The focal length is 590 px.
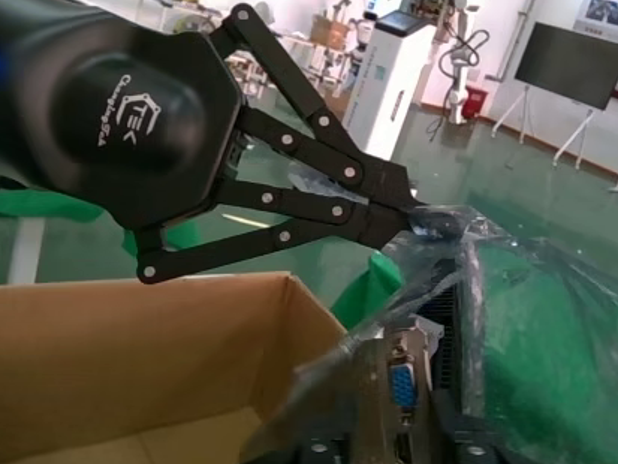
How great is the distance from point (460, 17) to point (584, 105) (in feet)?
16.780

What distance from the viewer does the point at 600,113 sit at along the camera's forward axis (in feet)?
23.648

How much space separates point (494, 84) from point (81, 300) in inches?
329.25

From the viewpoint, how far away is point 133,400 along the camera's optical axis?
54.2 cm

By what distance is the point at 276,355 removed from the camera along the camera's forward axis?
59.9 cm

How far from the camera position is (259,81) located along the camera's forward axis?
5.995 metres

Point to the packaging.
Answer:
(554,339)

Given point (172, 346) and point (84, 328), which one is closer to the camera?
point (84, 328)

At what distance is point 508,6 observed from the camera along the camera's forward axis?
819.7 cm

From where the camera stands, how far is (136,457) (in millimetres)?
539

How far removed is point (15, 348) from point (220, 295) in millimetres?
163

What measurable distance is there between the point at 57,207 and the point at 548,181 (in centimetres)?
573.6

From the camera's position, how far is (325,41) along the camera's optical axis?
19.683ft

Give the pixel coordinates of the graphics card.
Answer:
[403, 394]

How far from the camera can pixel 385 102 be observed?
310.6 centimetres

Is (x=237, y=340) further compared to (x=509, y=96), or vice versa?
(x=509, y=96)

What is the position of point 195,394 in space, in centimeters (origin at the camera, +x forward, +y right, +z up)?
(57.8, -10.6, -15.3)

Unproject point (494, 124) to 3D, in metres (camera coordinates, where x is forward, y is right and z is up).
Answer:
(8.029, 2.624, 1.511)

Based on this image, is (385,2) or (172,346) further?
(385,2)
